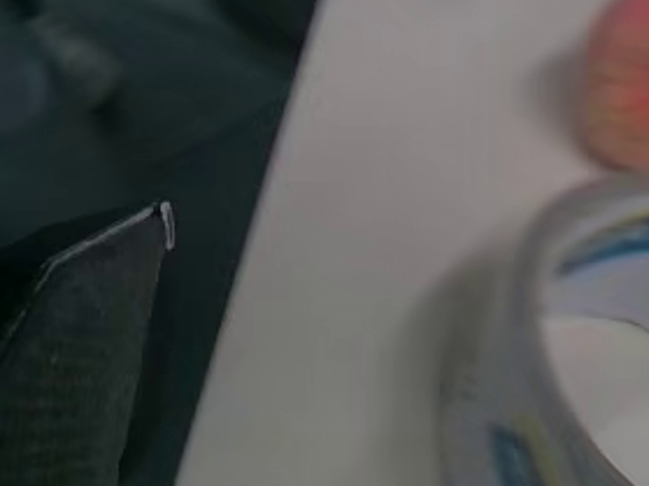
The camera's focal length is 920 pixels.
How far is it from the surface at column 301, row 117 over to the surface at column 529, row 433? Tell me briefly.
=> They're about 12.1 cm apart.
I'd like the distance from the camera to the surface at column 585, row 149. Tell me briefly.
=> About 26.1 cm from the camera.
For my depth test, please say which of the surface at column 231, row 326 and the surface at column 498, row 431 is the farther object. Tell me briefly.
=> The surface at column 231, row 326 is the more distant one.
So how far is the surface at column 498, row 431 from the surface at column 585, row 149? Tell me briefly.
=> About 11.9 cm apart.
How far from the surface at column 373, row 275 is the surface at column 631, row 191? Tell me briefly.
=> roughly 6.6 cm
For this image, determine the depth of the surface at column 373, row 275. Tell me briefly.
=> That's 22.4 cm.
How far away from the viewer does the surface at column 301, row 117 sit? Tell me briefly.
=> It's 25.0 cm away.
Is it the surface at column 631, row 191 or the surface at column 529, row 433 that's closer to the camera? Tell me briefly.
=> The surface at column 529, row 433 is closest.
